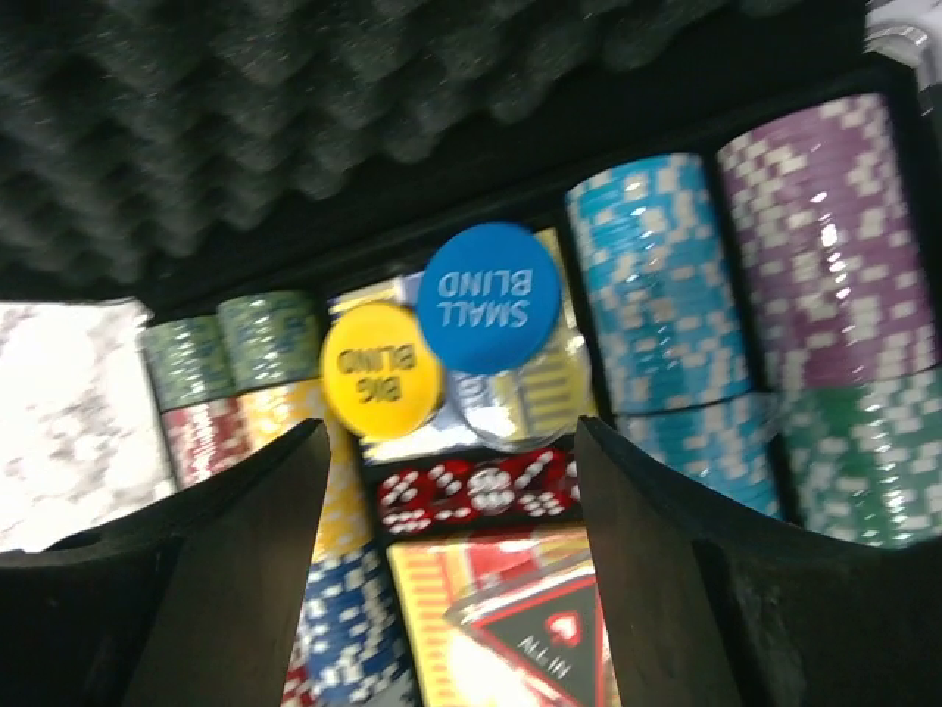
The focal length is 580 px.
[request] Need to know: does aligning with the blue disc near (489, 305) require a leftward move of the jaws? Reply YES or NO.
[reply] NO
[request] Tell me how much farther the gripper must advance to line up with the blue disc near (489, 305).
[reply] Approximately 5.0 cm
